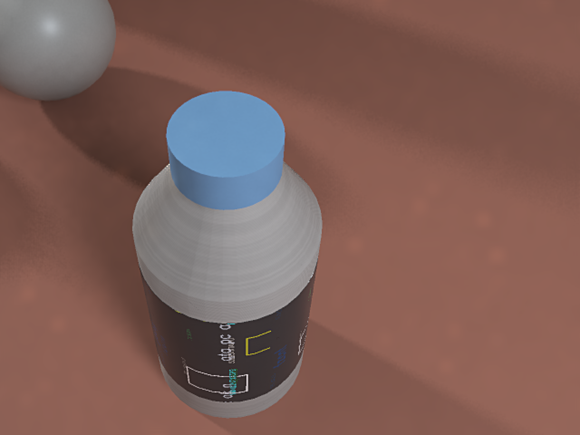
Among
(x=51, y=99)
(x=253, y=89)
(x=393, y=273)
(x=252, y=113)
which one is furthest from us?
(x=253, y=89)

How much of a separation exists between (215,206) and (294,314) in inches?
2.09

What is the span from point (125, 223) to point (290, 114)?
101mm

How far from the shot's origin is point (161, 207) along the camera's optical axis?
0.636 ft

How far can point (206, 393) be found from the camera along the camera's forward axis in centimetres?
24.6

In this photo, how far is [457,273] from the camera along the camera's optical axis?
30.6 cm

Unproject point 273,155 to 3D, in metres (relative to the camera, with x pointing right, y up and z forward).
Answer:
(-0.004, 0.015, 0.177)

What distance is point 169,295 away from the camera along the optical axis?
20.0cm

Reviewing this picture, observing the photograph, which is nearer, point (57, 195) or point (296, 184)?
point (296, 184)

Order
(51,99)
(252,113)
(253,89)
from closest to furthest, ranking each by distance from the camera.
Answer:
(252,113)
(51,99)
(253,89)

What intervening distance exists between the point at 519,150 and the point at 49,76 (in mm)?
225

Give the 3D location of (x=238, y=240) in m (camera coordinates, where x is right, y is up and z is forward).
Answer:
(-0.014, -0.006, 0.188)

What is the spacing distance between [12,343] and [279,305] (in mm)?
127

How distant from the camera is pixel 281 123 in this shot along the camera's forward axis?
0.602 feet

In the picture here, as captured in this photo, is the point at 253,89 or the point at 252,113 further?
the point at 253,89

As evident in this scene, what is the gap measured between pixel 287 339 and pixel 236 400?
3.6 centimetres

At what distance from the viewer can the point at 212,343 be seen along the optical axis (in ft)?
0.702

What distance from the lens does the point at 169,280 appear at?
0.195 metres

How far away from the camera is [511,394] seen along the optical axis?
0.898 feet

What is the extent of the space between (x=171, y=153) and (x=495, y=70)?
260 millimetres

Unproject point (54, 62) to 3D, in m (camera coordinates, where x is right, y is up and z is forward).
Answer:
(-0.103, 0.068, 0.313)

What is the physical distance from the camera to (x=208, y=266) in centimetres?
19.0

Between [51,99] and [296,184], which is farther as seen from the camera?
[51,99]
